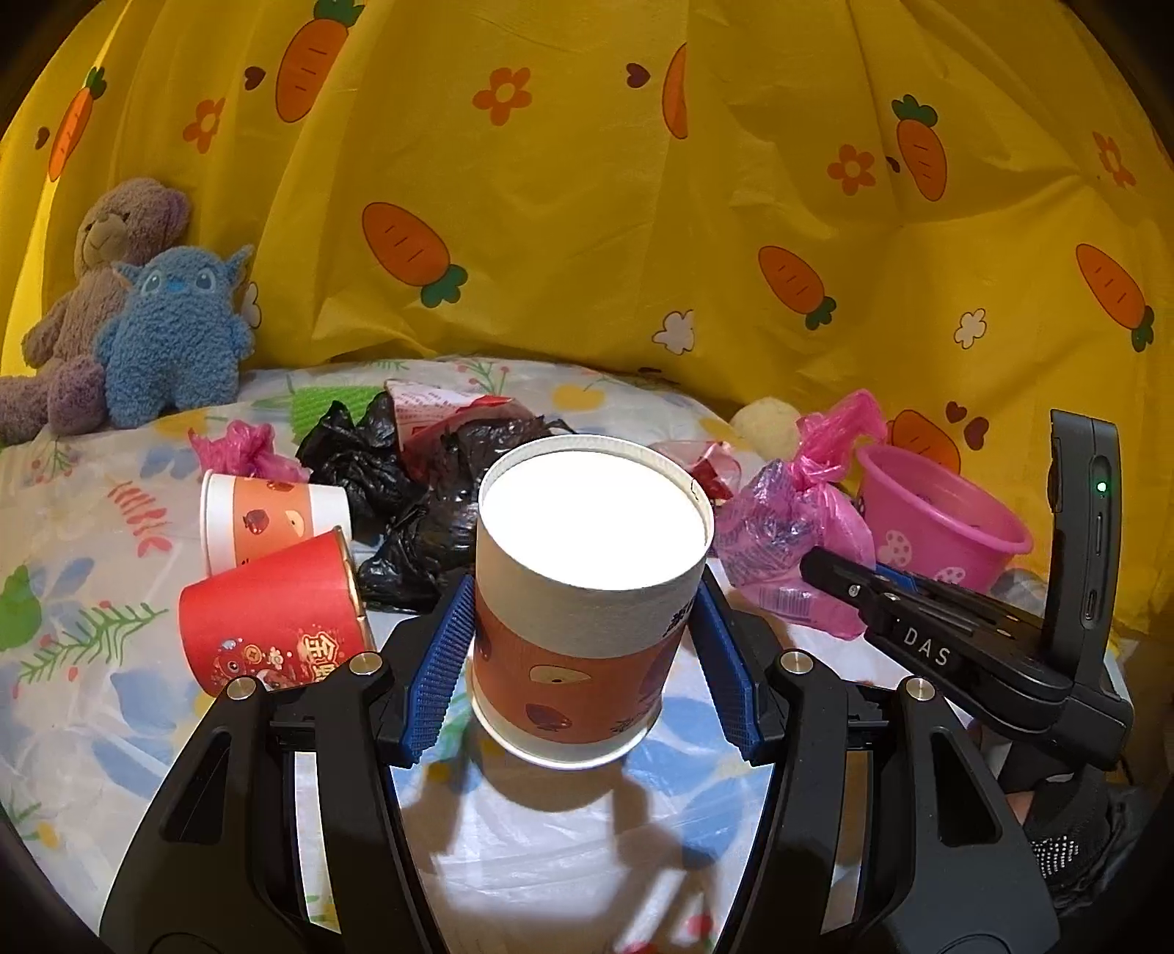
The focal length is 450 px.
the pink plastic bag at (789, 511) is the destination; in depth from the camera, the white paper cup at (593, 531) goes farther
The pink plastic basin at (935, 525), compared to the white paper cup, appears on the right side in the image.
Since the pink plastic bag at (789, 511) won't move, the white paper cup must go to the right in the image to meet it.
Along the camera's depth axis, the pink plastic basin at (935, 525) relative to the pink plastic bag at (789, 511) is farther.
